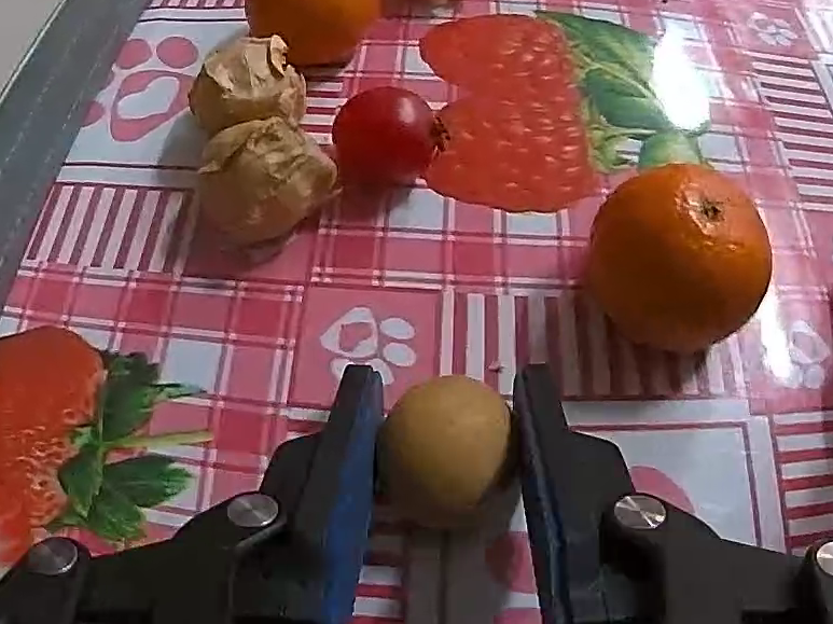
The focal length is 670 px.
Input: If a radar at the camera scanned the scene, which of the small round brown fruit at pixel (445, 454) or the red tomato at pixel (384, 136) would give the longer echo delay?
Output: The red tomato
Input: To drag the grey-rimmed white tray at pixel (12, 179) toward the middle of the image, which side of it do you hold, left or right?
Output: Right
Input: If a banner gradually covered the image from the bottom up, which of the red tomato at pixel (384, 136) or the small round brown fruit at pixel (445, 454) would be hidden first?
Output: The small round brown fruit
